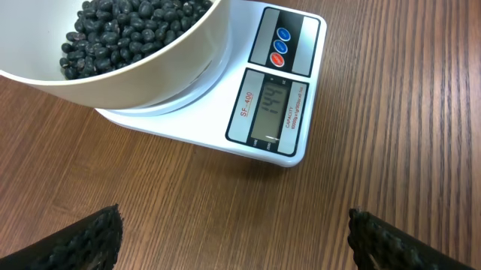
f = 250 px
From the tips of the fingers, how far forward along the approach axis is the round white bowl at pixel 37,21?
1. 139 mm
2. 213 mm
1
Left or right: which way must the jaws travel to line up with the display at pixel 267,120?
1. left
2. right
2
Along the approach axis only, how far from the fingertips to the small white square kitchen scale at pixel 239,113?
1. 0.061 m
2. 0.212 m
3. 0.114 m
3
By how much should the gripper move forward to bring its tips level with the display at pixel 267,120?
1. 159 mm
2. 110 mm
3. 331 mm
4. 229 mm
2
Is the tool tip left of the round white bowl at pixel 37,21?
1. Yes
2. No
2
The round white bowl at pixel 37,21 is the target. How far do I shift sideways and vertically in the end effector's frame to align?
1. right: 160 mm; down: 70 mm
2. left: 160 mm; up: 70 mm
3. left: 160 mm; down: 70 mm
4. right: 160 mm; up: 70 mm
2
